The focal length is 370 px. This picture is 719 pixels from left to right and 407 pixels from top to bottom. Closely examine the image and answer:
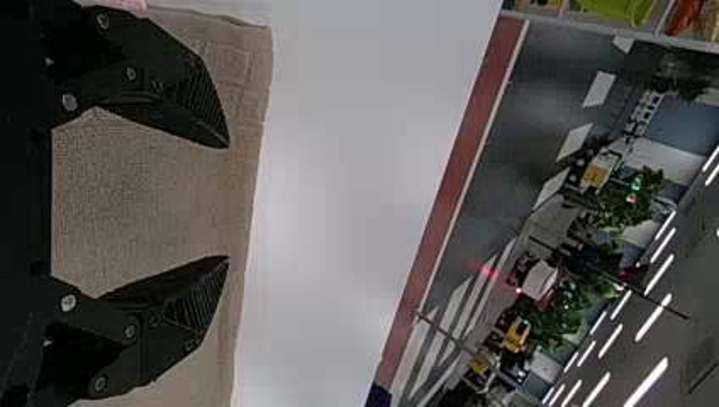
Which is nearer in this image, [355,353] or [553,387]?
[355,353]

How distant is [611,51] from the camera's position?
536.4cm

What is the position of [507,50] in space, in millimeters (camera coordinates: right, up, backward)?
(1086, 1115, -2678)

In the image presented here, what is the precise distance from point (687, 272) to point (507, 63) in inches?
275.56

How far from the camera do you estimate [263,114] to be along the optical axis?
290 millimetres

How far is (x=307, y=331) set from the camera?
20.78 inches

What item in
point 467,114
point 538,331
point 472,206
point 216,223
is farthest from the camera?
point 538,331

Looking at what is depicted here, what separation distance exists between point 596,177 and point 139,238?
8827mm

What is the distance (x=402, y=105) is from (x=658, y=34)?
1.065m

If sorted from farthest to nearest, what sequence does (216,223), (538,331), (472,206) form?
(538,331) > (472,206) > (216,223)

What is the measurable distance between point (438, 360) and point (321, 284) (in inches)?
229.48

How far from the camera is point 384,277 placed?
64.7 centimetres

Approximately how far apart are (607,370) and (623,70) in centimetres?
605.0

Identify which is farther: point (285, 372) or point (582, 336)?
point (582, 336)

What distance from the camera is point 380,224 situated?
1.804 ft

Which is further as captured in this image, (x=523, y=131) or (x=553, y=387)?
(x=553, y=387)

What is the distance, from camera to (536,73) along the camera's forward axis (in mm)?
3369

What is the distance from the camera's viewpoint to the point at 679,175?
1026.2cm

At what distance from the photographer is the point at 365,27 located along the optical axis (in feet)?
1.132

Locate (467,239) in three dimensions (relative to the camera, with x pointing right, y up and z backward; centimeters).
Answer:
(118.0, -41.9, -404.0)

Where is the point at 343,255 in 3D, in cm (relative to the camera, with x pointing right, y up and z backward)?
(-2.3, -7.4, -50.8)

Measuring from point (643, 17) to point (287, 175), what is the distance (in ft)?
4.360

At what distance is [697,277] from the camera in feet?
20.684
